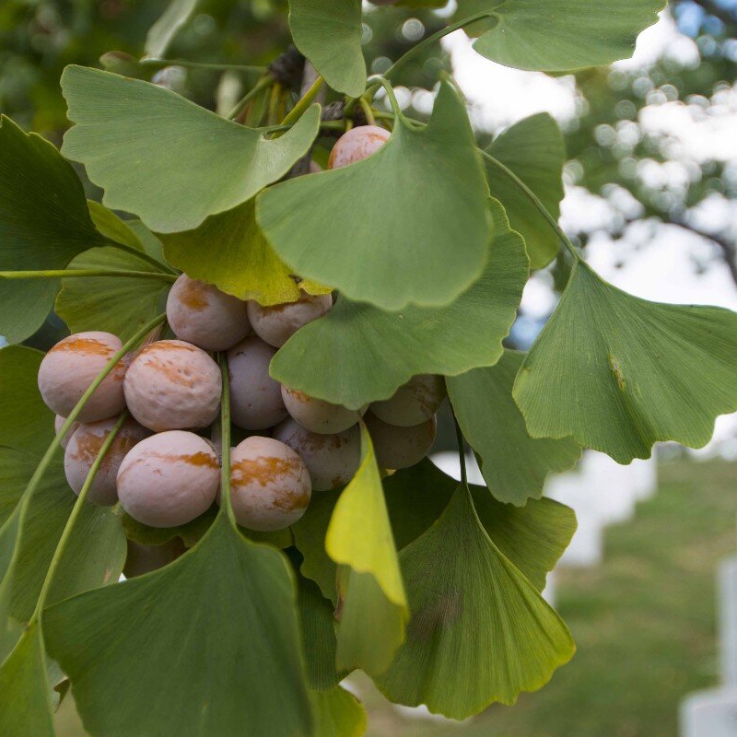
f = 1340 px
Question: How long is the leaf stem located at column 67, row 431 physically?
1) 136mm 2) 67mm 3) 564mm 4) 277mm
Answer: 2

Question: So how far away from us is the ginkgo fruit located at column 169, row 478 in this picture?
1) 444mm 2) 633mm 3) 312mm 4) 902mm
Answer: 3

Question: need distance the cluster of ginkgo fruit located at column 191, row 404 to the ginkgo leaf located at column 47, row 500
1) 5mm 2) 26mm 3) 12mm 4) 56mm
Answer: 4

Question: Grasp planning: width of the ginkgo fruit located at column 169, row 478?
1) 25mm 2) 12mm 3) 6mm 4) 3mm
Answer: 1

